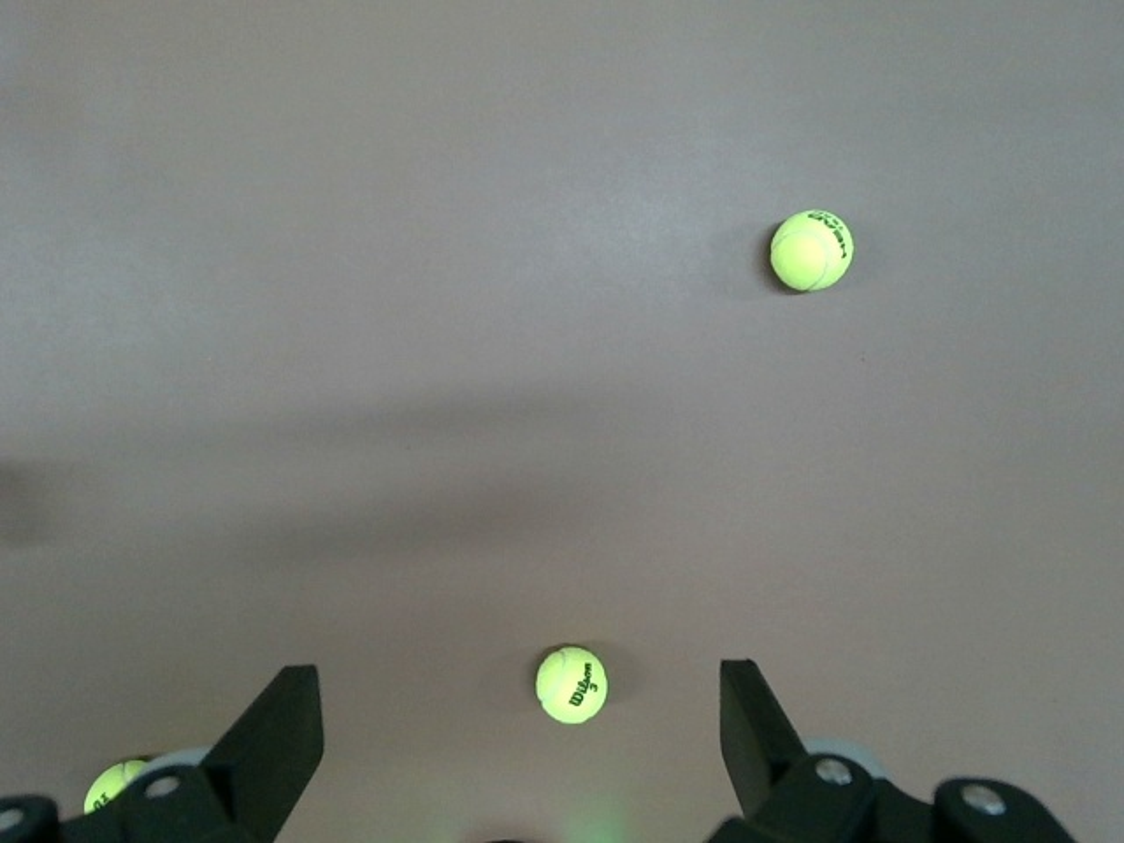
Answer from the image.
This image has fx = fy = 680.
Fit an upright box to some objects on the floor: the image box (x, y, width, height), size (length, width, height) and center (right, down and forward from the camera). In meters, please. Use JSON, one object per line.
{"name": "yellow tennis ball", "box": [771, 209, 83, 83], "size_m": [0.062, 0.058, 0.060], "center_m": [0.210, -0.146, 0.583]}
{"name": "yellow tennis ball", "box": [536, 646, 72, 79], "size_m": [0.063, 0.060, 0.061], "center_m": [0.009, 0.249, 0.659]}

